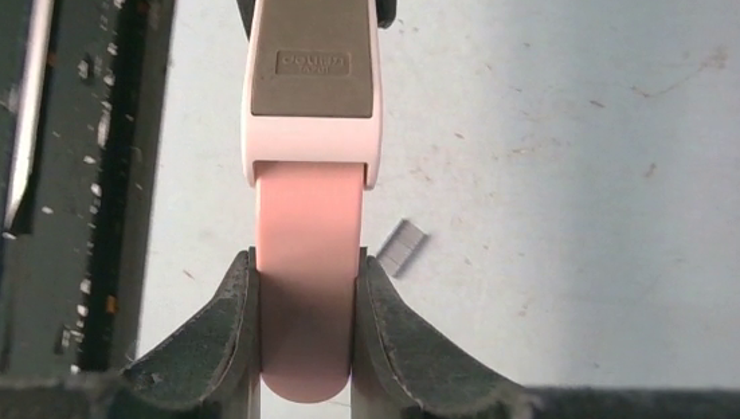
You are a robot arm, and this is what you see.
1. Could you tell me how far apart the surface at (421, 290) and the surface at (208, 15) really are in m?
Estimated: 0.185 meters.
2. Could you tell me how far apart the surface at (720, 224) and the surface at (591, 322) really are in m?
Estimated: 0.068 meters.
3. Could you tell me how far apart the surface at (155, 269) and the surface at (89, 271) really are in m?
Estimated: 0.039 meters.
